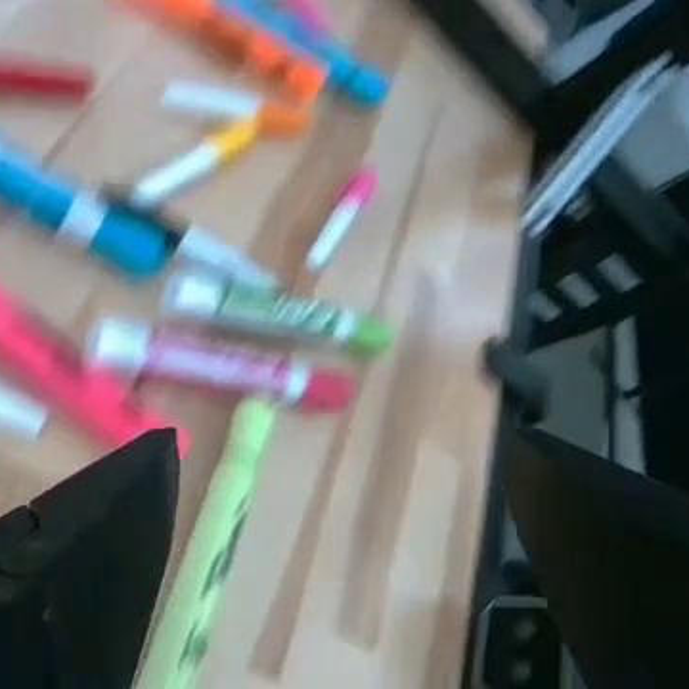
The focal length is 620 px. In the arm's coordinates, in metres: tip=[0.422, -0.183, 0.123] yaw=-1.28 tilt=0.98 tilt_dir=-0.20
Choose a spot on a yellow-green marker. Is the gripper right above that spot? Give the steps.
Yellow-green marker: pixel (217, 540)
Spot straight below the gripper: (92, 557)
Error right in the image ≈ 0.039 m
Error up in the image ≈ 0.007 m
Image right, in the arm's axes = (cos(yaw), sin(yaw)) = (cos(-1.28), sin(-1.28)) = (0.287, -0.958)
Image up, in the arm's axes = (-sin(yaw), cos(yaw)) = (0.958, 0.287)
Move = error right × image right + error up × image up = 0.039 × (0.287, -0.958) + 0.007 × (0.958, 0.287) = (0.018, -0.035) m
New position = tip + move = (0.422, -0.183) + (0.018, -0.035) = (0.440, -0.218) m
Length of the move = √(0.018² + (-0.035)²) = 0.039 m
Lined up (within 0.02 m)? 0.039 ≥ 0.02, so no
